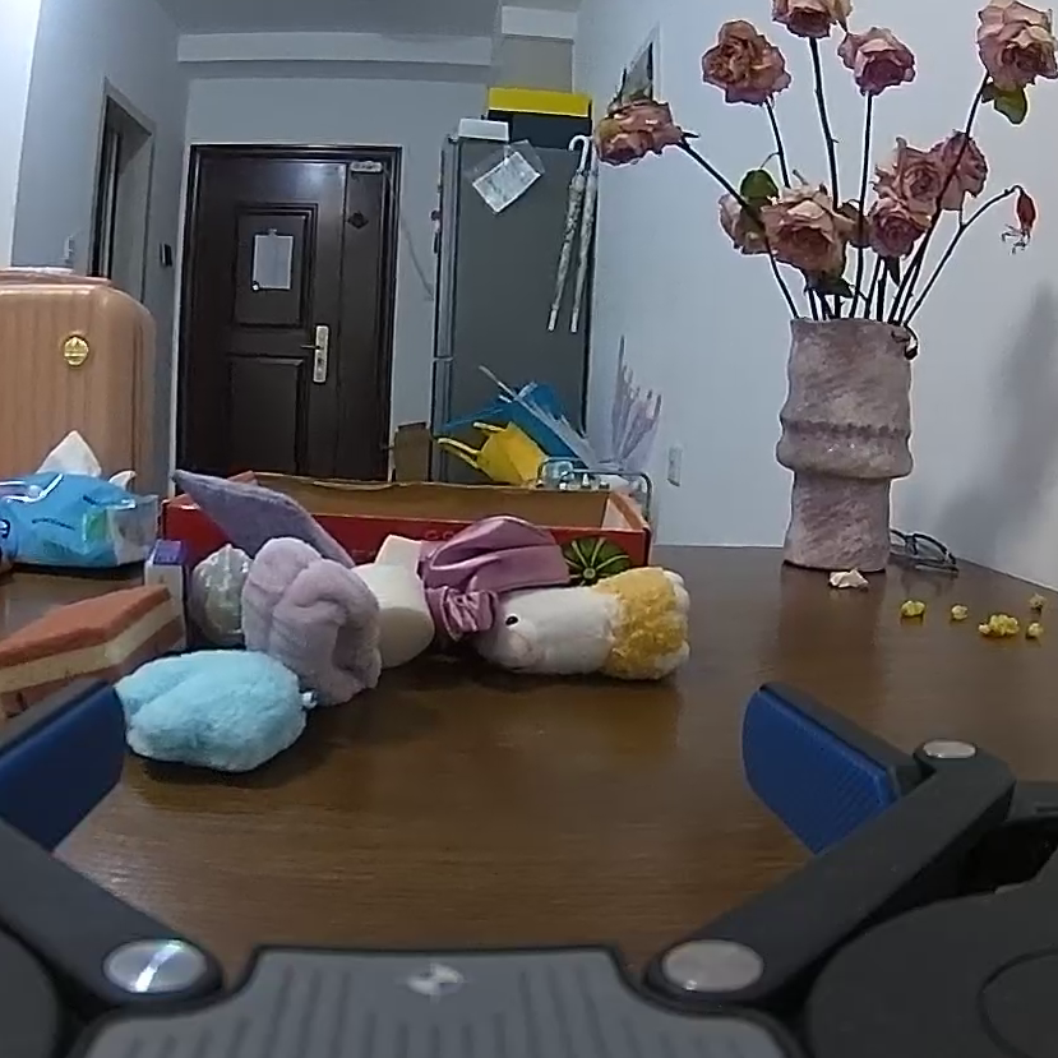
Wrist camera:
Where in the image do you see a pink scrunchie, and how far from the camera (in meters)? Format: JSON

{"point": [495, 572], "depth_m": 0.530}

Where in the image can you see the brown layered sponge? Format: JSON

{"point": [87, 645]}

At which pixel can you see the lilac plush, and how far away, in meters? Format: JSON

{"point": [317, 617], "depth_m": 0.409}

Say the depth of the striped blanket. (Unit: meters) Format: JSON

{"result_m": null}

